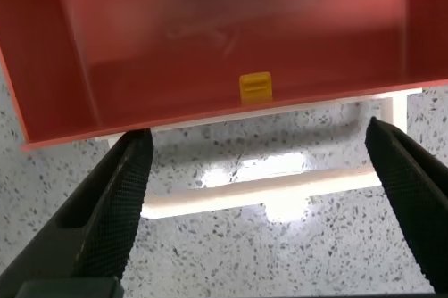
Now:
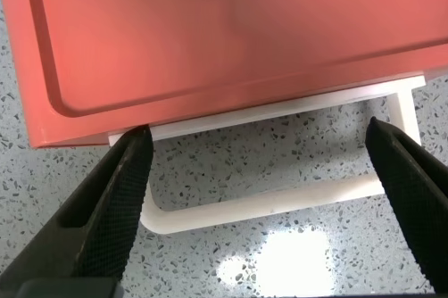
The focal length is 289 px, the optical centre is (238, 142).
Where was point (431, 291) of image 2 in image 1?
hidden
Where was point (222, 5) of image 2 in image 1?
out of view
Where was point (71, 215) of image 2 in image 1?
on the gripper
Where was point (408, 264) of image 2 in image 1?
hidden
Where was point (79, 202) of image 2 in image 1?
on the gripper
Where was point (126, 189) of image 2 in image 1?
on the gripper
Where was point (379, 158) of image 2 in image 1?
on the gripper
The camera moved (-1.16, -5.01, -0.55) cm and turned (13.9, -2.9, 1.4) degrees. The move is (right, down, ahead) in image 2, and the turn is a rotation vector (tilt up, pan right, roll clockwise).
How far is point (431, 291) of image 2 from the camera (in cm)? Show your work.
In image 1: hidden, so can't triangulate
Depth by eye ≈ 18.7 cm
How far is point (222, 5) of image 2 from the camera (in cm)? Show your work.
In image 1: out of view, so can't triangulate
Depth by eye ≈ 11.7 cm
